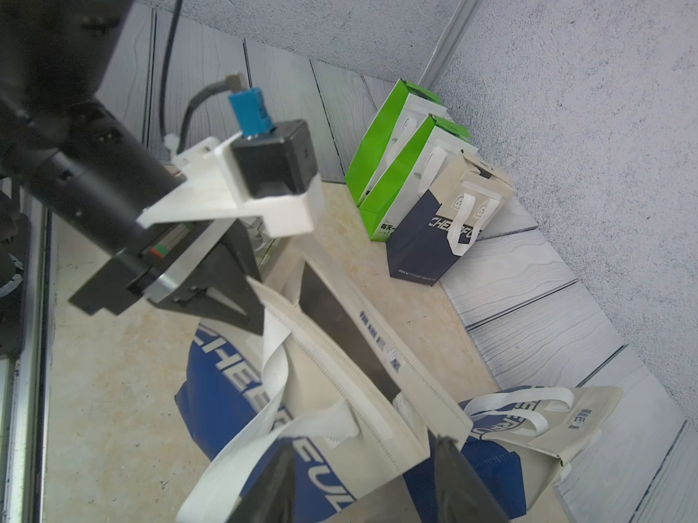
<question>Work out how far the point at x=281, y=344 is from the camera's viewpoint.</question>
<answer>0.199 m</answer>
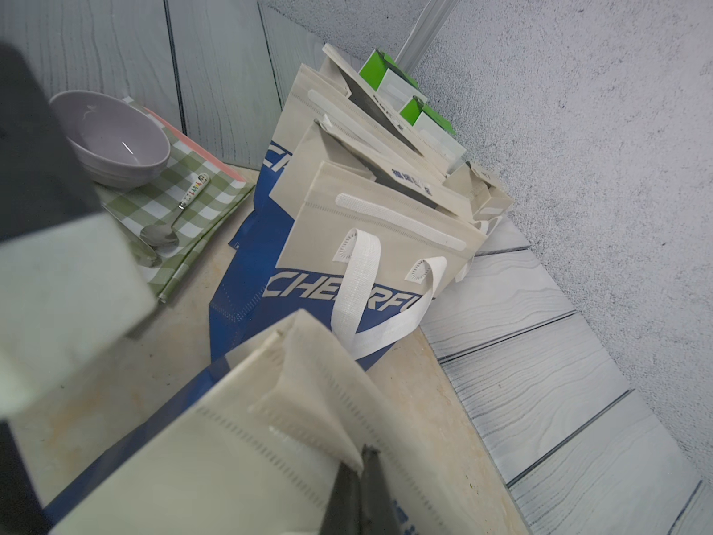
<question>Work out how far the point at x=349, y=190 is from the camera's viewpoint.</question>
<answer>0.207 m</answer>
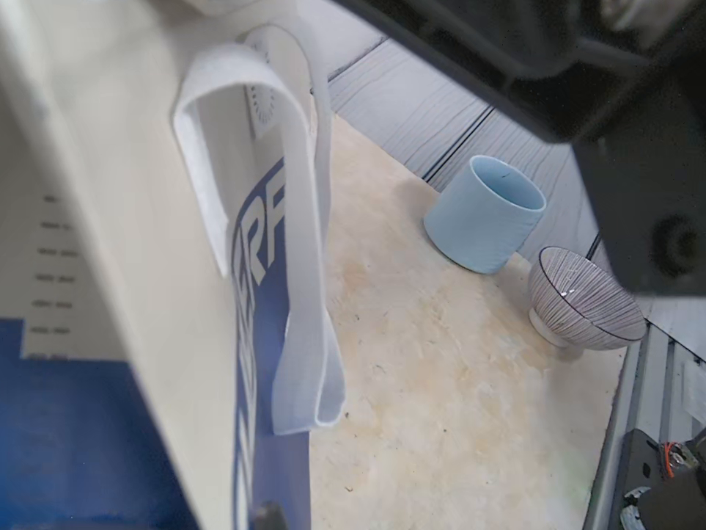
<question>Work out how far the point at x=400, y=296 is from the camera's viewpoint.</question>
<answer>0.500 m</answer>
